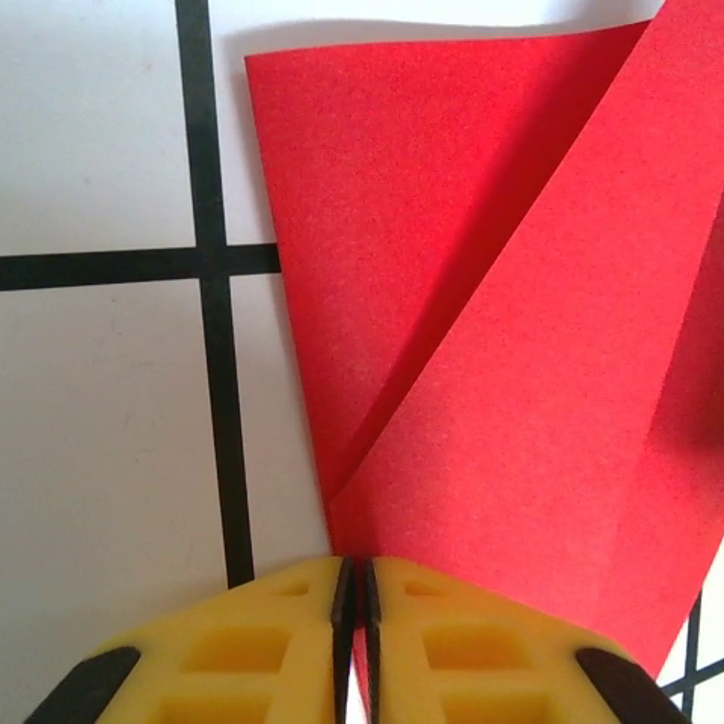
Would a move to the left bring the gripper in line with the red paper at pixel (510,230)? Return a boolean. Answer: false
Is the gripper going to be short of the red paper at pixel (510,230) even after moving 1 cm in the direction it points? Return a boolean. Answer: true
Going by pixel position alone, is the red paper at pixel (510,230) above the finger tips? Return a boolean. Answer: true
